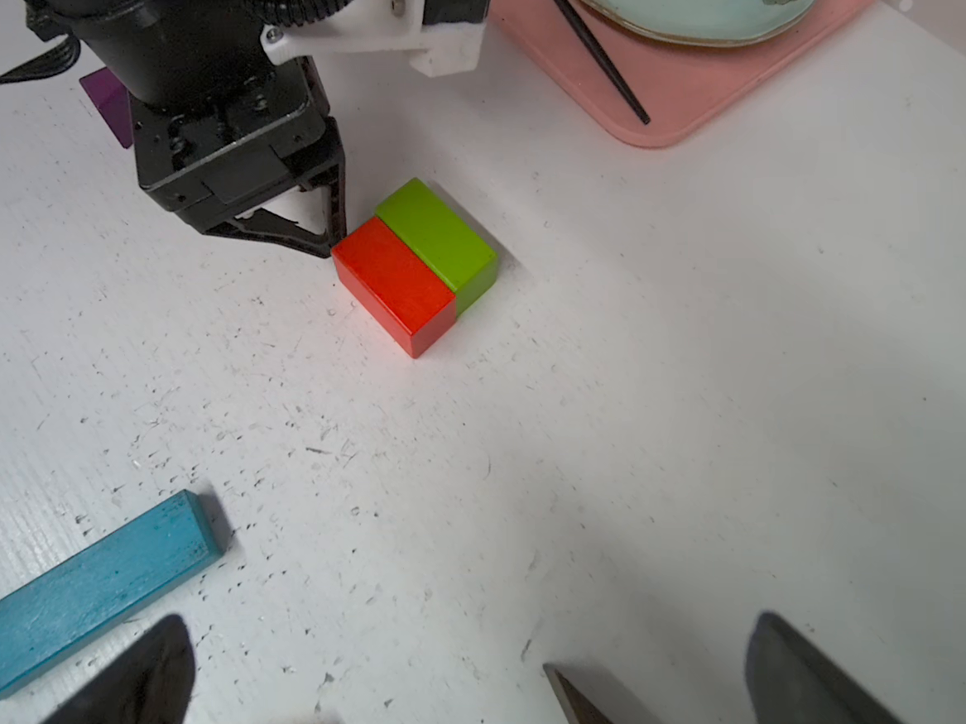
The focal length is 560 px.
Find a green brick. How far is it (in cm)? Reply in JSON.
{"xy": [412, 212], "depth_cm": 27.9}
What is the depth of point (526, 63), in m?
0.367
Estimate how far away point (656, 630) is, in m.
0.237
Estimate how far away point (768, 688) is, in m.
0.089
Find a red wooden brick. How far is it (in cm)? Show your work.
Pixel: (390, 280)
Endpoints: (367, 310), (421, 261)
Size in pixels = sqrt((421 - 367)**2 + (310 - 261)**2) = 73 px
Actual size ~ 3.4 cm
Distance from the camera = focal length * actual size / size in pixels = 560 * 3.4 / 73 = 26.1 cm
